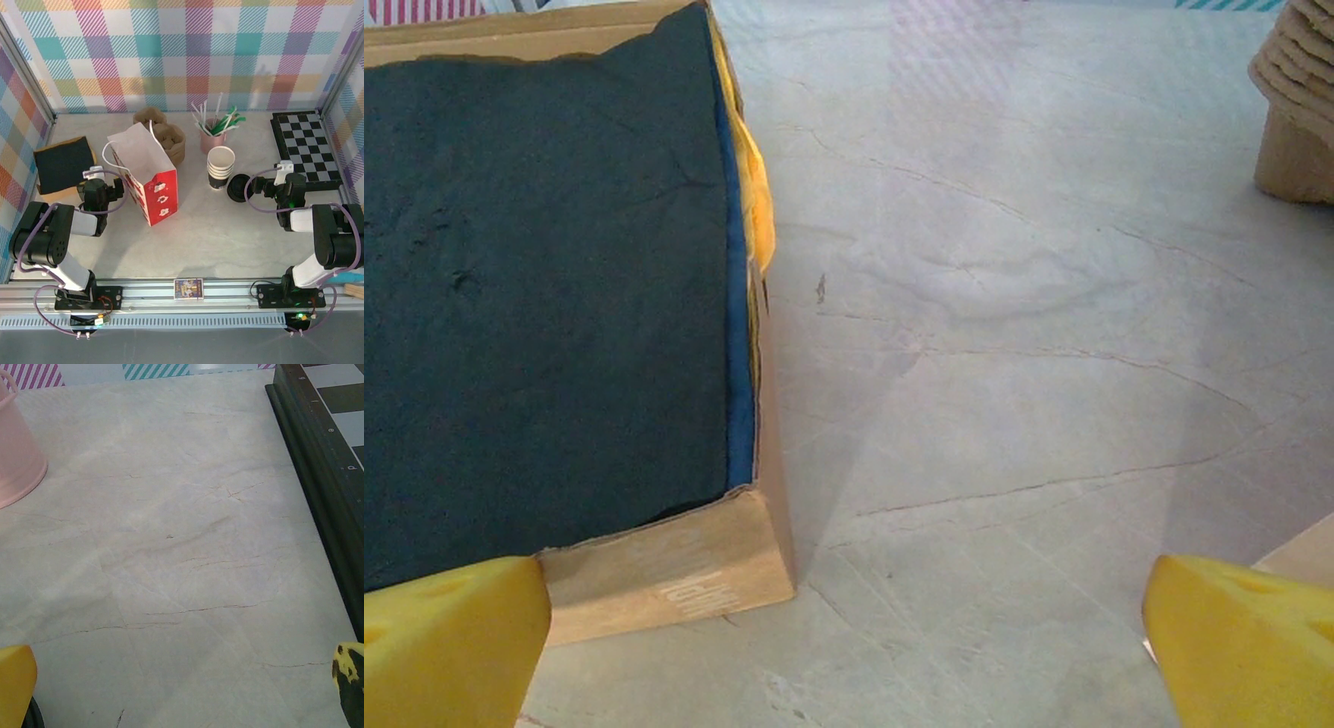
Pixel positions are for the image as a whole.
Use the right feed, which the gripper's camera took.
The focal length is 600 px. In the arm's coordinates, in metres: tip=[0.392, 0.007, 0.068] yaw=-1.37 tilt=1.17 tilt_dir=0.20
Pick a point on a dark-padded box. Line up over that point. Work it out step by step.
Dark-padded box: at (548, 274)
Spot straight below the gripper: (845, 674)
Gap right in the image ≈ -0.074 m
Gap up in the image ≈ 0.081 m
Image right, in the arm's axes = (cos(yaw), sin(yaw)) = (cos(-1.37), sin(-1.37)) = (0.199, -0.980)
Image up, in the arm's axes = (-sin(yaw), cos(yaw)) = (0.980, 0.199)
Move = gap right × image right + gap up × image up = -0.074 × (0.199, -0.980) + 0.081 × (0.980, 0.199) = (0.065, 0.089) m
New position = tip + move = (0.392, 0.007) + (0.065, 0.089) = (0.457, 0.096) m
Length of the move = √(0.065² + 0.089²) = 0.110 m
Lined up before the move (within 0.02 m)? 0.110 ≥ 0.02, so no
